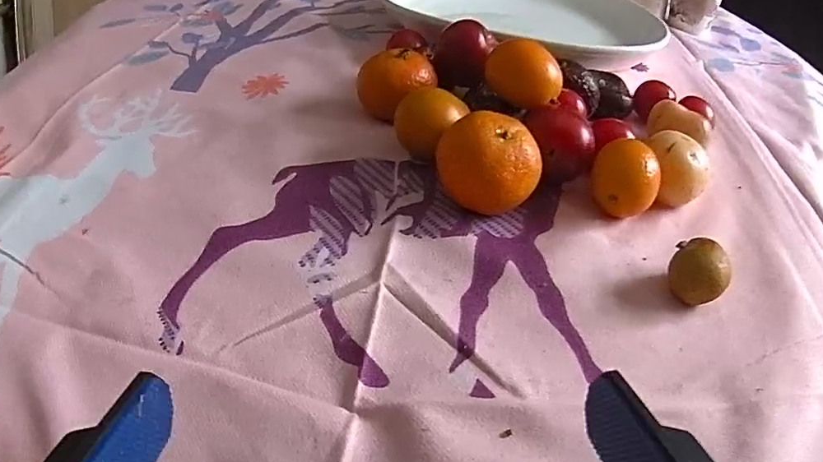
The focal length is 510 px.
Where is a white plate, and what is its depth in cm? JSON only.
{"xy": [588, 24], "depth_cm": 43.7}
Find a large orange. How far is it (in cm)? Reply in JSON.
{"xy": [488, 157], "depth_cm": 20.5}
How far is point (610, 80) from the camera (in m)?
0.300
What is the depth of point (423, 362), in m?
0.168
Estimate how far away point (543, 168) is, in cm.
23.5
